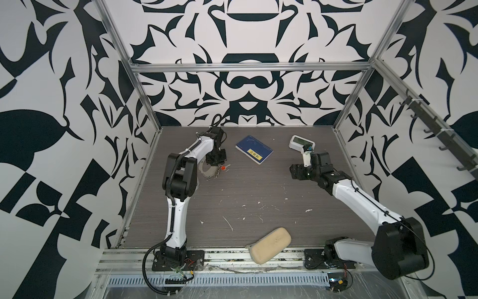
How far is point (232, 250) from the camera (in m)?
0.786
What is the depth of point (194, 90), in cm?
106.7
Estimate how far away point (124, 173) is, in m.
0.941
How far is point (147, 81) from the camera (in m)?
1.017
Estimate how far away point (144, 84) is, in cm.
101.9
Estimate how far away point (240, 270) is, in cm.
73.9
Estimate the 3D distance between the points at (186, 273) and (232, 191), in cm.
38.2
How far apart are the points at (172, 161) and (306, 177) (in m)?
0.534
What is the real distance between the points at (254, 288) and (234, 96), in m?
0.914
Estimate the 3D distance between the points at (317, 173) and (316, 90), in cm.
60.9
